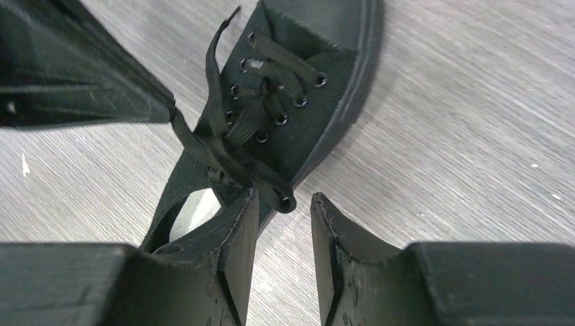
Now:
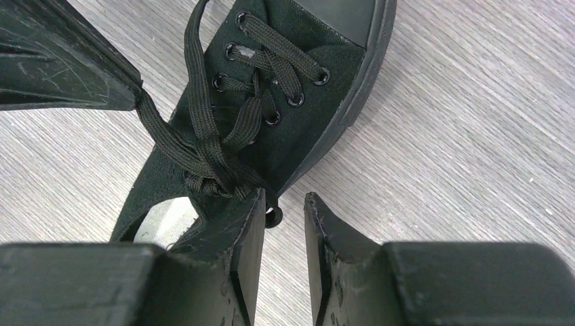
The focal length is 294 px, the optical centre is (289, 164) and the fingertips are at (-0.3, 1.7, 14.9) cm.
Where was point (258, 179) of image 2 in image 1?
[269, 171]
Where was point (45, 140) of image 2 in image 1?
[100, 152]
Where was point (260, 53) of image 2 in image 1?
[267, 64]
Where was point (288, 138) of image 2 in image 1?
[295, 135]
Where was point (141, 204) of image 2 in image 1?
[174, 196]
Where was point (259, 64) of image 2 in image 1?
[266, 74]
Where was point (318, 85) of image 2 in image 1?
[318, 87]
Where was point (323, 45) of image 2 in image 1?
[320, 53]
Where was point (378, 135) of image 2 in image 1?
[380, 131]
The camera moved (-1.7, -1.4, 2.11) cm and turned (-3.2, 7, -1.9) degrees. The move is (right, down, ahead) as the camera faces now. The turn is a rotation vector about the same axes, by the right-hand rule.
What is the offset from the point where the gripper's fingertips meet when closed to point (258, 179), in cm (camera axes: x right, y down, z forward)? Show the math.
Same point in image 1: (269, 171)
Lens distortion: small
Corrected for the turn = (269, 171) rotated by (3.2, -7, 1.9) degrees = (232, 153)
Parallax in x = 232 − 258 = -26 px
Pixels from centre = 232 − 289 = -57 px
Depth = (focal length × move right − pixels from centre × move ahead) / parallax = (294 × (-1.7) − (-57) × 2.11) / (-26) = (-499.8 − (-120.27)) / (-26) = -379.53 / (-26) = 14.6 cm
Right of the camera = (x − centre x) × depth / focal length = (258 − 289) × 14.6 / 294 = -1.5 cm
Down from the camera = (y − centre y) × depth / focal length = (179 − 164) × 14.6 / 294 = 0.7 cm
From the fingertips = (right, down, depth) − fingertips = (-1.5, 0.7, 14.6) − (-0.3, 1.7, 14.9) = (-1.2, -1.0, -0.3) cm
Between the fingers? maybe
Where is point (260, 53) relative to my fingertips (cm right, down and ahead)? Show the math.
Same point in image 1: (267, 64)
Lens distortion: small
Corrected for the turn = (267, 64) rotated by (3.2, -7, 1.9) degrees = (233, 42)
Parallax in x = 233 − 260 = -27 px
Pixels from centre = 233 − 289 = -56 px
Depth = (focal length × move right − pixels from centre × move ahead) / parallax = (294 × (-1.7) − (-56) × 2.11) / (-27) = (-499.8 − (-118.16)) / (-27) = -381.64 / (-27) = 14.1 cm
Right of the camera = (x − centre x) × depth / focal length = (260 − 289) × 14.1 / 294 = -1.4 cm
Down from the camera = (y − centre y) × depth / focal length = (53 − 164) × 14.1 / 294 = -5.3 cm
From the fingertips = (right, down, depth) − fingertips = (-1.4, -5.3, 14.1) − (-0.3, 1.7, 14.9) = (-1.1, -7.0, -0.8) cm
Between the fingers? no
